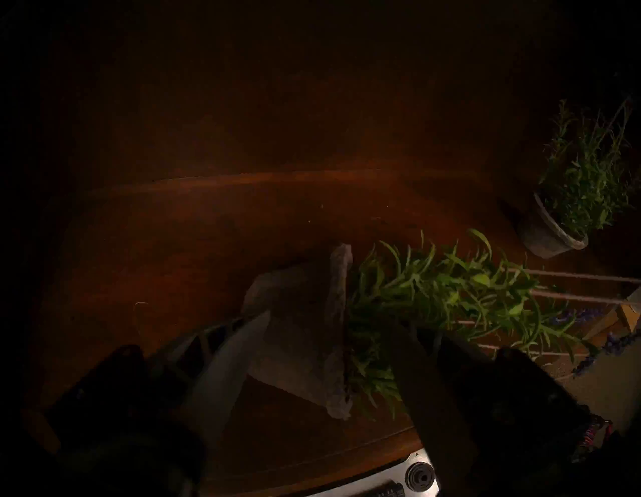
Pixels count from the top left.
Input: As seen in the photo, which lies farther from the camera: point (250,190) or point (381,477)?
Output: Point (381,477).
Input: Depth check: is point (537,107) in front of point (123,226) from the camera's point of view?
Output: Nope.
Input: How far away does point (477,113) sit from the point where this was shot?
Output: Approximately 0.286 m.
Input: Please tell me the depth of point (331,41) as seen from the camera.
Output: Approximately 0.191 m.
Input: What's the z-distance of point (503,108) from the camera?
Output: Approximately 0.285 m.
